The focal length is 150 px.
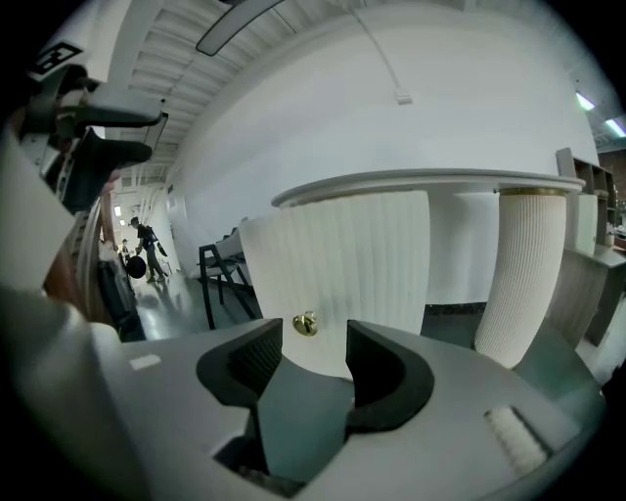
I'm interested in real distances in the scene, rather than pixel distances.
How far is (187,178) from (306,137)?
210.8cm

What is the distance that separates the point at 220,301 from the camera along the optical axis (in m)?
1.269

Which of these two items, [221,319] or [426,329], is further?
[221,319]

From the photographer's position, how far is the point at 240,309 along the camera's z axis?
114.7cm

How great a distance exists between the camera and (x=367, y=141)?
0.704m

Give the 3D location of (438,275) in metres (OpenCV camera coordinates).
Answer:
(0.698, 0.155, 0.686)

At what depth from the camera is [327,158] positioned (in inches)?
32.67

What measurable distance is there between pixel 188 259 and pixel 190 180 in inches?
55.56

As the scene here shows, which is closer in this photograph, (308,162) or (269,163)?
(308,162)

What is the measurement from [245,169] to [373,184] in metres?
1.267

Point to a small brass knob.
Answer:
(305, 325)

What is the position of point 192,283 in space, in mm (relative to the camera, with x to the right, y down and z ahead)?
(-1906, 547, 1868)

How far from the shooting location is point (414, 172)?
23.1 centimetres

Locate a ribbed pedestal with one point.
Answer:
[528,274]

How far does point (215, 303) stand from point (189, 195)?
1.679 metres

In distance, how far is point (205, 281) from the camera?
85.0 centimetres

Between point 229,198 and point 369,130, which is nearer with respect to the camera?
point 369,130

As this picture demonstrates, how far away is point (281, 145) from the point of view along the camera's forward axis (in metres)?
0.940

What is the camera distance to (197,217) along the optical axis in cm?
172.5
